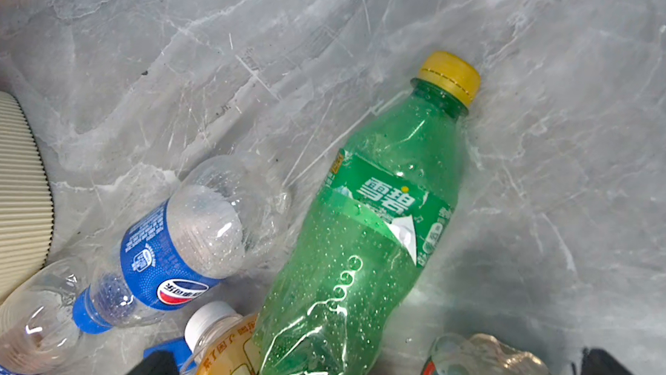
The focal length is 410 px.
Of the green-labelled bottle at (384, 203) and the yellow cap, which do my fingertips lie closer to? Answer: The green-labelled bottle
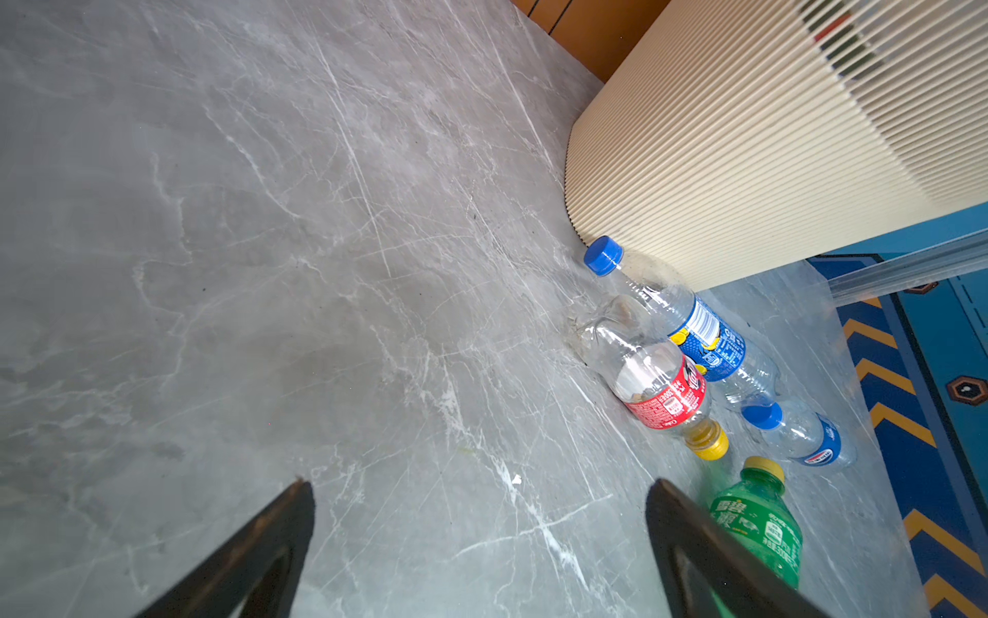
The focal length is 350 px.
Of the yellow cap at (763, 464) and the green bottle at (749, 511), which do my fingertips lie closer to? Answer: The green bottle
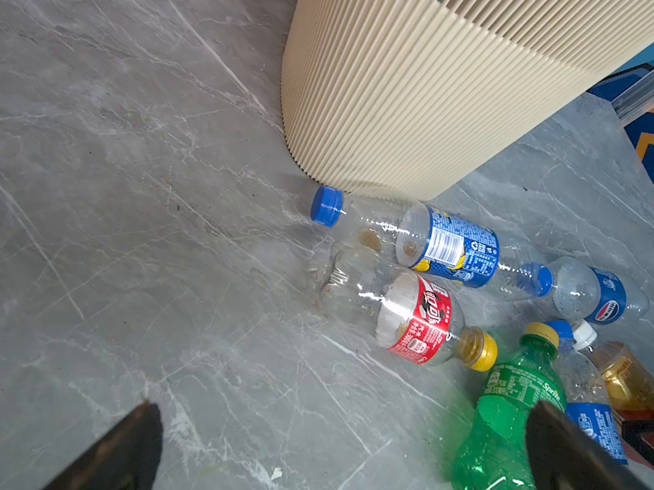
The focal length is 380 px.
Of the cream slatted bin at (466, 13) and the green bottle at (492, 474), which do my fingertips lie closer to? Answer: The cream slatted bin
